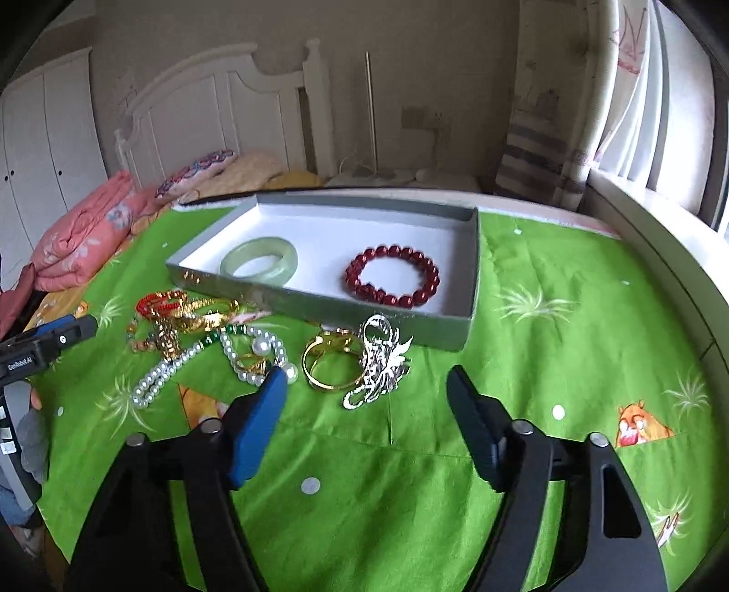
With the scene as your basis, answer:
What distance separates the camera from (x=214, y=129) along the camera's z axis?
963 millimetres

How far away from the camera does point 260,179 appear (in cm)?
91.8

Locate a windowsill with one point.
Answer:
[656, 246]

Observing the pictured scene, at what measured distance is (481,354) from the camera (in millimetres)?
172

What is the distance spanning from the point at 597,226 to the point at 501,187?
1.259 ft

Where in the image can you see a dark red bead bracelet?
(392, 275)

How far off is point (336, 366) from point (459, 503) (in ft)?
0.364

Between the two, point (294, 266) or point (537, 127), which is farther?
point (537, 127)

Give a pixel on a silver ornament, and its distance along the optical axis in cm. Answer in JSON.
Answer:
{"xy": [379, 364], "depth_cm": 16.2}

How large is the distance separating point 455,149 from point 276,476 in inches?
41.53

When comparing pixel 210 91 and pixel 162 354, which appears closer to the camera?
pixel 162 354

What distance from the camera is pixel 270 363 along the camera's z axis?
0.574ft

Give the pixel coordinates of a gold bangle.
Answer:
(328,364)

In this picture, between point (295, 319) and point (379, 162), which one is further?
point (379, 162)

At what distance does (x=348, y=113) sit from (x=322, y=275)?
0.920 meters

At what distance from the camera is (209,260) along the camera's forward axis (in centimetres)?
28.4

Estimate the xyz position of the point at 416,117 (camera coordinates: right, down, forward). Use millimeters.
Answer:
(176, -655, 833)

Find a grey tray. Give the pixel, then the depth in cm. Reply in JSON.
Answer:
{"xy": [328, 306], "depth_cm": 18.6}

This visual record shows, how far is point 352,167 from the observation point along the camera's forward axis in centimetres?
96.8

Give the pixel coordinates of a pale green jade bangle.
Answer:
[258, 262]

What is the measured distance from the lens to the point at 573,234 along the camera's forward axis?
0.291 metres

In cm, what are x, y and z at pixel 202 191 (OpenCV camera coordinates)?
(-55.9, -37.4, 78.2)

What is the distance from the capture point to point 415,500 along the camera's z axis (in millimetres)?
109
